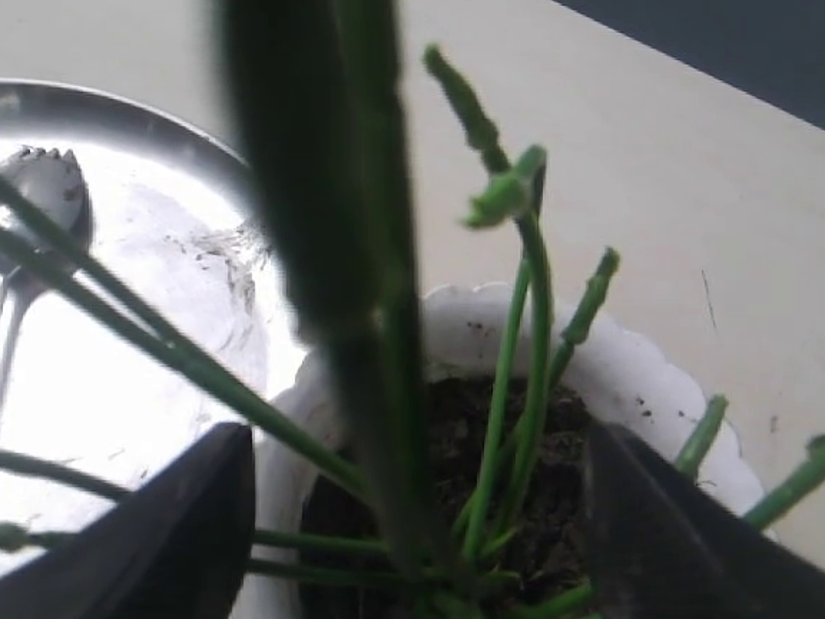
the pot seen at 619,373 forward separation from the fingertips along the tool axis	0.07 metres
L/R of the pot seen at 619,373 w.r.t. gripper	right
